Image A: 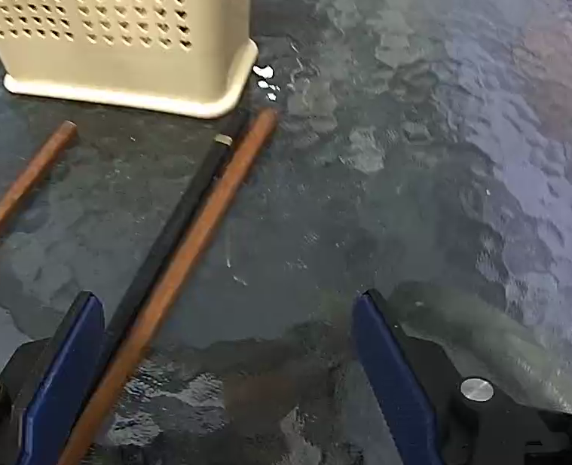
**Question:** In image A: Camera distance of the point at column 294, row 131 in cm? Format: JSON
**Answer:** {"answer_cm": 20.2}

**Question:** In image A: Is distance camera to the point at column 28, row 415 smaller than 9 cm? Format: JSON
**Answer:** {"answer": true}

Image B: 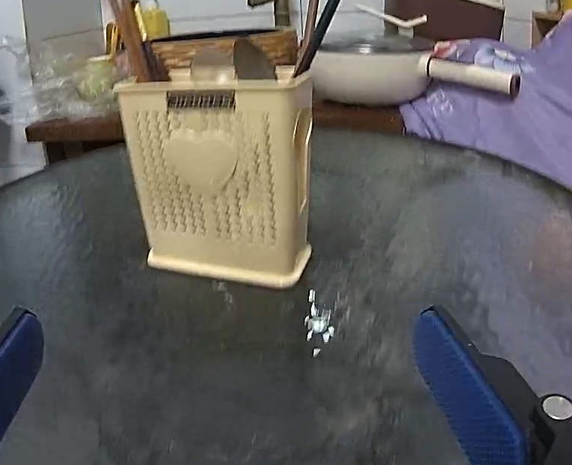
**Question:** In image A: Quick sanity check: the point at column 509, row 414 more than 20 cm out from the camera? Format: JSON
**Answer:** {"answer": false}

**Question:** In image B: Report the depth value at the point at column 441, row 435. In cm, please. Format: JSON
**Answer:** {"answer_cm": 22.7}

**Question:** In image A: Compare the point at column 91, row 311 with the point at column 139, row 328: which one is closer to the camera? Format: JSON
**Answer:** {"answer": "point at column 91, row 311"}

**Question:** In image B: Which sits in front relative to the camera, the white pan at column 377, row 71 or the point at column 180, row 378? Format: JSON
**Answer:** {"answer": "point at column 180, row 378"}

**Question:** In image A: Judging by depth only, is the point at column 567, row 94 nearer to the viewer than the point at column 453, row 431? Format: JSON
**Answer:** {"answer": false}

